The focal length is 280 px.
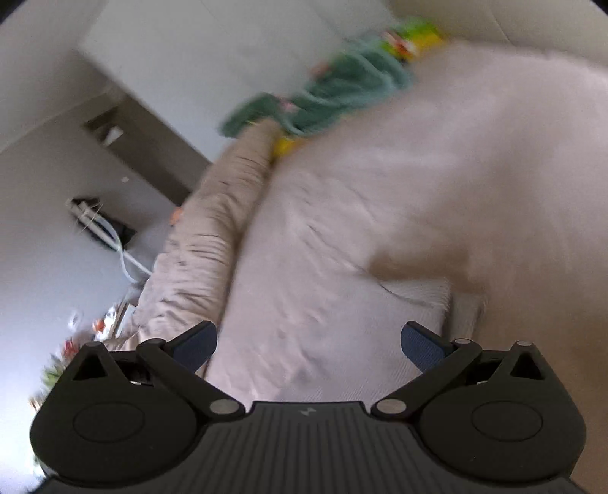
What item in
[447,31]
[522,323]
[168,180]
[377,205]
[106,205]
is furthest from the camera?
[168,180]

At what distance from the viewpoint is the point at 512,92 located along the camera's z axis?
1.283ft

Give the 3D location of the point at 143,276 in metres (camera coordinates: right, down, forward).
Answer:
(-1.370, 0.158, 2.109)

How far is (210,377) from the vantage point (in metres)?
0.50

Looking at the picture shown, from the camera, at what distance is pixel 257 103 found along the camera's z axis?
105.5 centimetres

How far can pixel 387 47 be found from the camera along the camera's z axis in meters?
0.84

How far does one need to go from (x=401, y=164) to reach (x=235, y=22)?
199.2 cm

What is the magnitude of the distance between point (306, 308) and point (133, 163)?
311.5 cm

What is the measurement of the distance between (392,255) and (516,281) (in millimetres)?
185

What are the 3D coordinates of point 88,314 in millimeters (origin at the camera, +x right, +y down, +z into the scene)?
(-1626, 421, 1638)

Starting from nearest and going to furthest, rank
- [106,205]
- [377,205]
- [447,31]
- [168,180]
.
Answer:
[377,205]
[447,31]
[106,205]
[168,180]

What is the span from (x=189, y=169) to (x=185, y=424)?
131.78 inches

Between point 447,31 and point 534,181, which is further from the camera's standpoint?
point 447,31

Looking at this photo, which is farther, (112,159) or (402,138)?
(112,159)

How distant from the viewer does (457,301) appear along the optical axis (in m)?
0.27

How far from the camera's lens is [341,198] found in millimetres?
589

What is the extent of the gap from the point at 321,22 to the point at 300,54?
299mm

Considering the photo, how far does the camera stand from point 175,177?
3.00m

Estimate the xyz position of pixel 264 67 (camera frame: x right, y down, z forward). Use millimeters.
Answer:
(-317, -1418, 1773)

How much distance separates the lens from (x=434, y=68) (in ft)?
2.33

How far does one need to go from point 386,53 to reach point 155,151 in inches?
117.21

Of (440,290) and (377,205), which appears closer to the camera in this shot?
(440,290)

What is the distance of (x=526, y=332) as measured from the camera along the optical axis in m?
0.20
